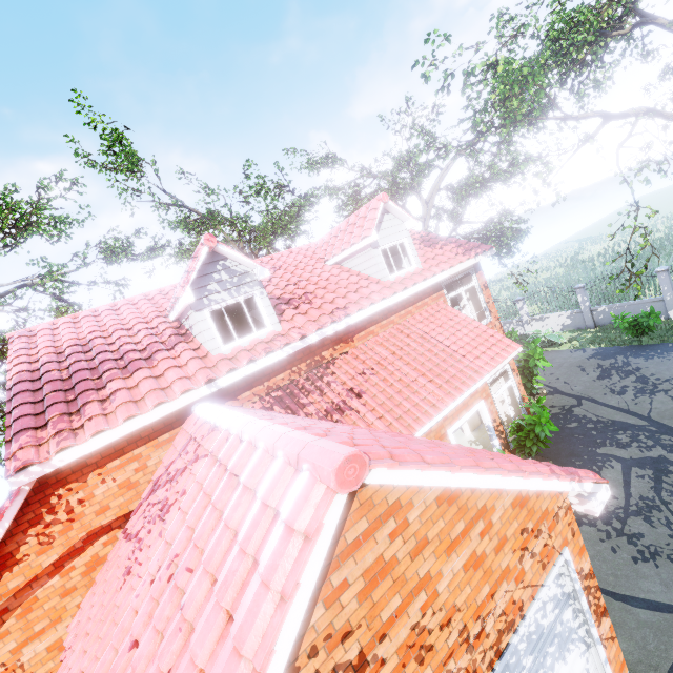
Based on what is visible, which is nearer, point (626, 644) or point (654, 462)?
point (626, 644)

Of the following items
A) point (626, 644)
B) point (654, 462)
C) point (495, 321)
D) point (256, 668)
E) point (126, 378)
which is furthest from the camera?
point (495, 321)

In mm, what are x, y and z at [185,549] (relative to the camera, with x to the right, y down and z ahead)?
(-1753, 2473, 3908)

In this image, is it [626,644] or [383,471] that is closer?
[383,471]

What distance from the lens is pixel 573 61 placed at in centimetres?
1344

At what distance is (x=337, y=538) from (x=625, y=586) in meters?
7.18

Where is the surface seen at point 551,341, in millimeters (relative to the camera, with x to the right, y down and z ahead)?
(12112, 267, 18953)

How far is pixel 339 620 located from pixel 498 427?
355 inches

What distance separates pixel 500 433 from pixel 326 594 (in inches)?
360

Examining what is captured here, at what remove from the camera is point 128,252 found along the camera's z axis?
2062 cm

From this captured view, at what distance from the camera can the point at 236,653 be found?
7.23ft

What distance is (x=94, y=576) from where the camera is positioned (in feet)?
21.5

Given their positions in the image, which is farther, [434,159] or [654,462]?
[434,159]

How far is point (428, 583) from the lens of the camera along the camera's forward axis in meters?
3.19

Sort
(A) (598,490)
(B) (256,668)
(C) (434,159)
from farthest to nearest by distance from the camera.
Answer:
(C) (434,159)
(A) (598,490)
(B) (256,668)

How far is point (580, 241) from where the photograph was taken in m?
52.9

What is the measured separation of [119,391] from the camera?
23.6 ft

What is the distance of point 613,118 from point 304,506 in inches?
528

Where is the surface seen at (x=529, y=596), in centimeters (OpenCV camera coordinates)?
(227, 307, 396)

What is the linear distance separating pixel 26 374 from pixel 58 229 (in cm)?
1002

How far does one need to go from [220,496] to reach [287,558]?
172 cm

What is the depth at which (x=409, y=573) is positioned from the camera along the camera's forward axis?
3090 mm

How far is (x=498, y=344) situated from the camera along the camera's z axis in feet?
35.3
